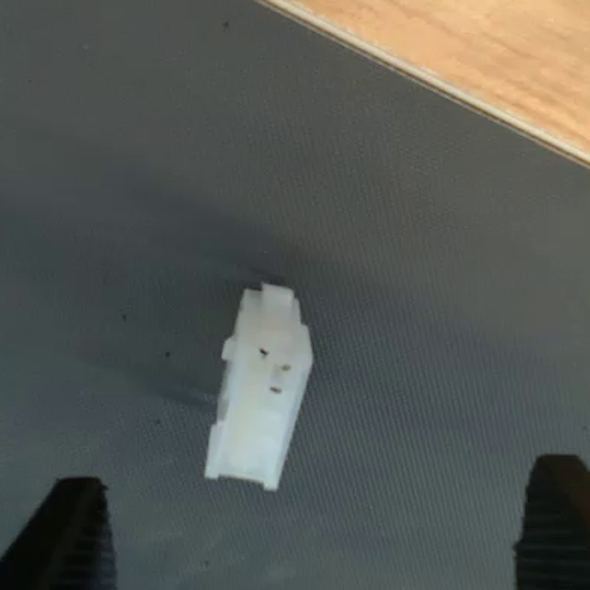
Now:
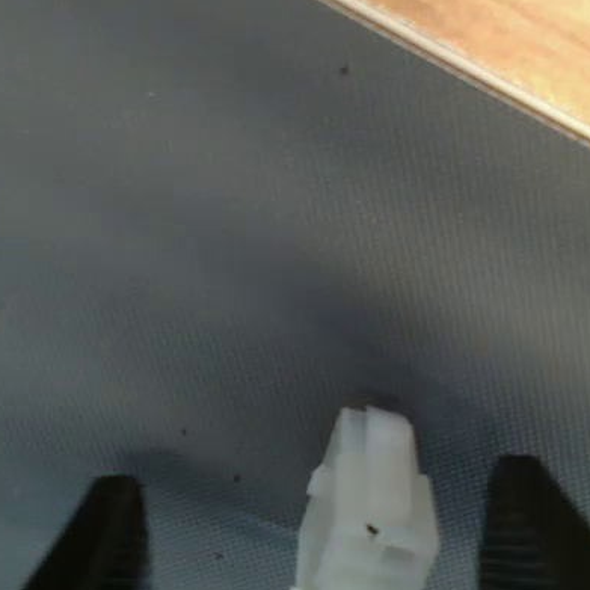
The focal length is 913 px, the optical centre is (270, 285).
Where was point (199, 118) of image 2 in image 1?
[123, 65]
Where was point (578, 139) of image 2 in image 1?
[397, 71]
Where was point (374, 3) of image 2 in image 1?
out of view
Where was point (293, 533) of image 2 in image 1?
[213, 397]
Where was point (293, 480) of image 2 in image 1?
[211, 353]
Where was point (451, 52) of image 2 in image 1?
[302, 10]
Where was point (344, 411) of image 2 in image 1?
[246, 290]
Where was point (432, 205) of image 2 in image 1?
[298, 125]
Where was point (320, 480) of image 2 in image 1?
[230, 346]
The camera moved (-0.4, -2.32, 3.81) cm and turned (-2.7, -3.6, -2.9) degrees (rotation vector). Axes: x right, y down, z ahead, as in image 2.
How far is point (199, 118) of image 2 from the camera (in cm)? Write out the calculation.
Match in image 1: (123, 65)
Lens distortion: small
Without the rotation = (123, 65) rotated by (2.7, 3.6, 2.9) degrees = (192, 15)
Shift in y = 15 - 118 = -103 px
Pixels from centre = 15 - 285 = -270 px
Depth = (focal length * move down - pixels from centre * move ahead) / shift = (913 * (-2.32) - (-270) * 3.81) / (-103) = (-2118.16 - (-1028.7)) / (-103) = -1089.46 / (-103) = 10.6 cm
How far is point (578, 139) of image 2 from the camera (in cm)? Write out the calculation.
Match in image 1: (397, 71)
Lens distortion: small
Without the rotation = (397, 71) rotated by (2.7, 3.6, 2.9) degrees = (470, 31)
Shift in x = 470 - 578 = -108 px
Pixels from centre = 470 - 270 = 200 px
Depth = (focal length * move right - pixels from centre * move ahead) / shift = (913 * (-0.4) - 200 * 3.81) / (-108) = (-365.2 - 762) / (-108) = -1127.2 / (-108) = 10.4 cm
